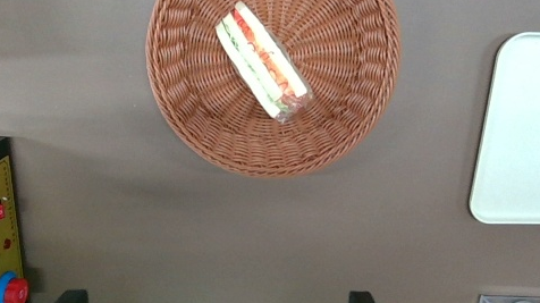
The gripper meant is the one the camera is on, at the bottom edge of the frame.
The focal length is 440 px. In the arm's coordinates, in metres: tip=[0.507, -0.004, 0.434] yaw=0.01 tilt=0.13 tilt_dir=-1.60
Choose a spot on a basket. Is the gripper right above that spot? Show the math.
Basket: pixel (343, 26)
Going straight down, the gripper lands at: (244, 102)
Error right in the image ~ 0.121 m
Error up in the image ~ 0.093 m
Image right, in the arm's axes = (cos(yaw), sin(yaw)) = (cos(0.01), sin(0.01)) = (1.000, 0.010)
Image up, in the arm's axes = (-sin(yaw), cos(yaw)) = (-0.010, 1.000)
Move = error right * image right + error up * image up = 0.121 * (1.000, 0.010) + 0.093 * (-0.010, 1.000) = (0.120, 0.094) m
Goal = tip + move = (0.507, -0.004) + (0.120, 0.094) = (0.627, 0.090) m
Distance to move = sqrt(0.120**2 + 0.094**2) = 0.152 m
Lined up (within 0.02 m)? 0.152 >= 0.02, so no
